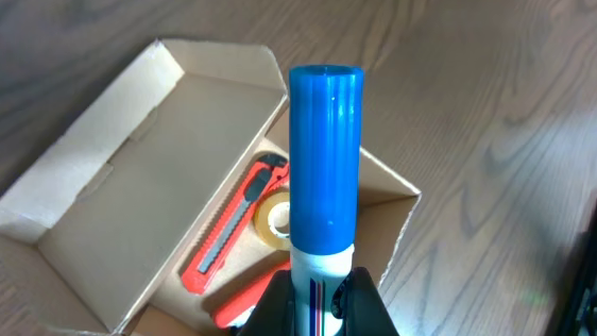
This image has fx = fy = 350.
Operator: Need depth of pixel x=197, y=26 from the camera.
Robot: Roughly 35.6 cm
Operator: Need depth of pixel x=181, y=57 from the camera.
Robot: Roughly 31.7 cm
Operator: Need depth of pixel x=482, y=104 from the camera.
Robot: Roughly 45.5 cm
Operator: Need depth of pixel x=472, y=201 from the camera.
Robot: Roughly 41.7 cm
Operator: Need depth of pixel x=418, y=63 from the camera.
Robot: Roughly 43.5 cm
